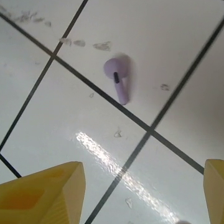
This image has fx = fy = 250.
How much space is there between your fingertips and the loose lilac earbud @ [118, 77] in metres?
0.086
